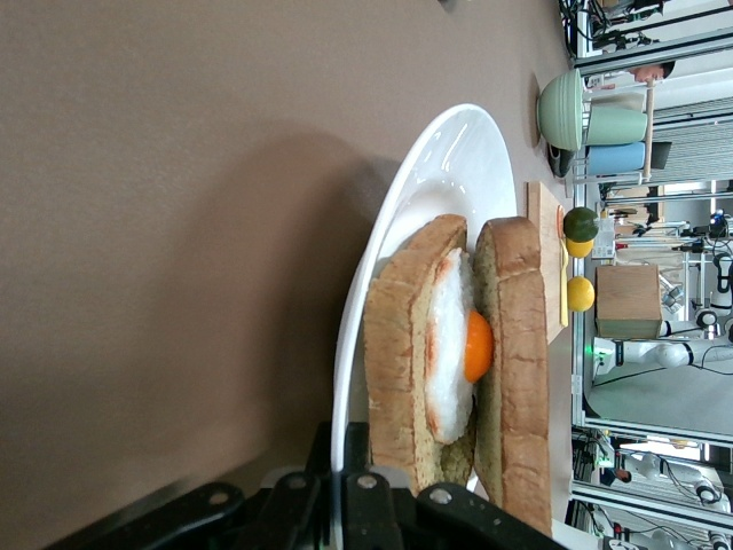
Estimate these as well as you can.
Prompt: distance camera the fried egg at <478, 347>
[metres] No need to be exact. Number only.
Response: 0.19

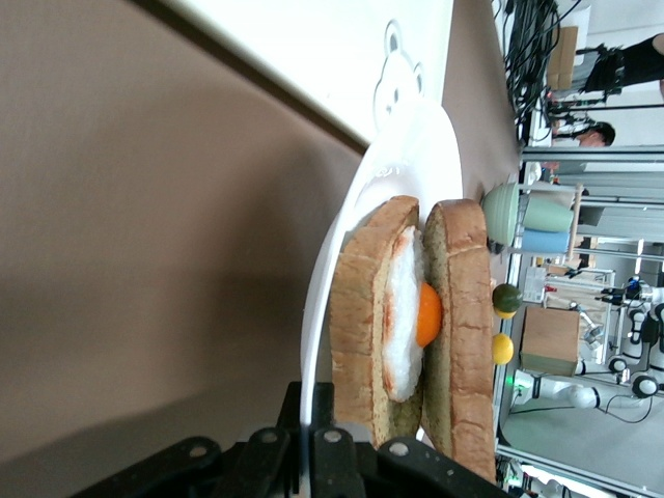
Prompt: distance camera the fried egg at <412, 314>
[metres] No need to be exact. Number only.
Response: 0.19

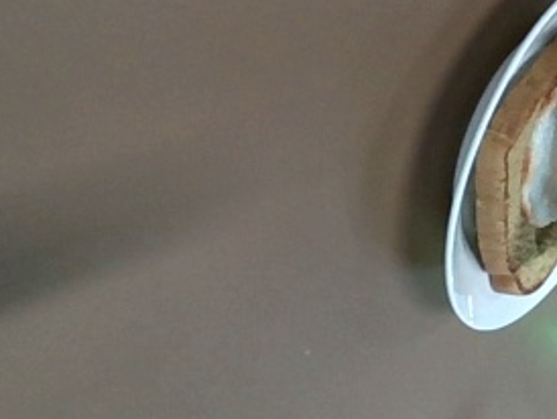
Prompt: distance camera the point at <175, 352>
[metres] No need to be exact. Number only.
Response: 0.32

